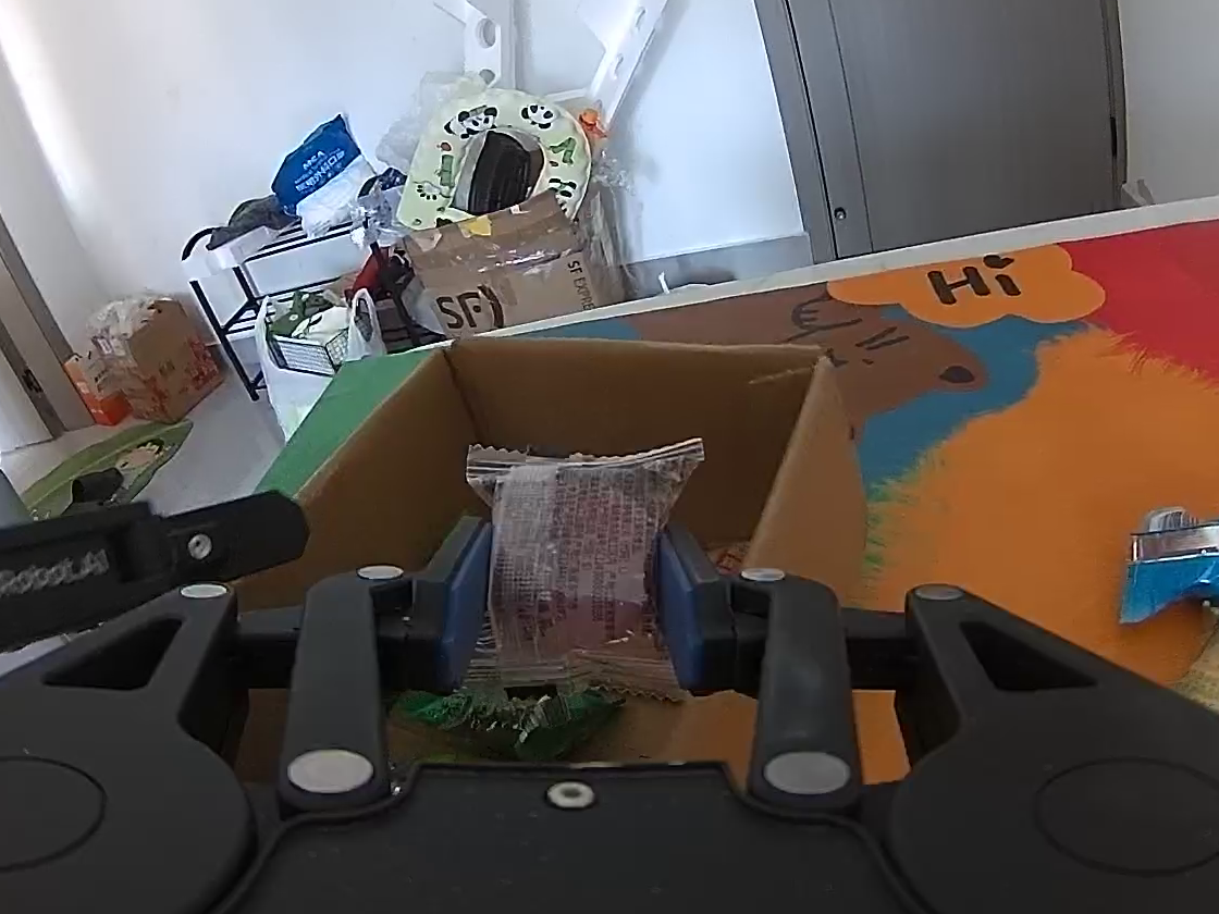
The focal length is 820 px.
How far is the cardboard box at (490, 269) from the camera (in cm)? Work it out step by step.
True size ≈ 43.0 cm
Endpoints: (423, 287), (609, 240)
Size in the image = √((609 − 423)² + (287 − 240)²) = 192 px
Distance = focal length × true size ÷ size in the image = 820 × 43.0 ÷ 192 = 183.6 cm
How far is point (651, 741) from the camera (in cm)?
24.5
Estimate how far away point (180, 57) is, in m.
1.962
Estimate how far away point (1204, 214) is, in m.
0.407
